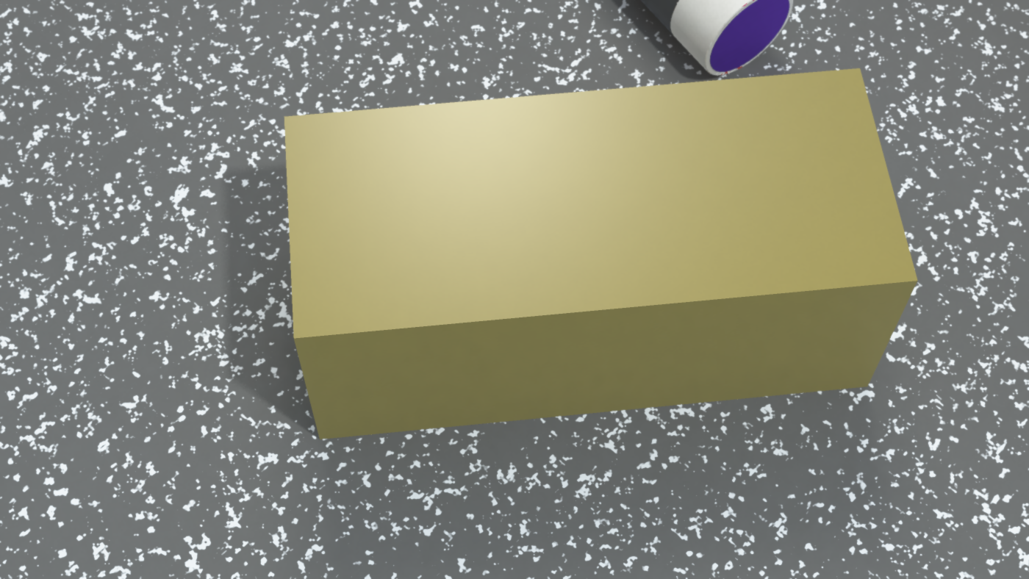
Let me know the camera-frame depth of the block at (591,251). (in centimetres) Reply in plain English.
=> 29.1 cm or so.
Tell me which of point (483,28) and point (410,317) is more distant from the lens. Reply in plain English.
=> Point (483,28), I'd say.
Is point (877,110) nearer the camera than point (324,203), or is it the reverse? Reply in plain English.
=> Should be point (324,203).
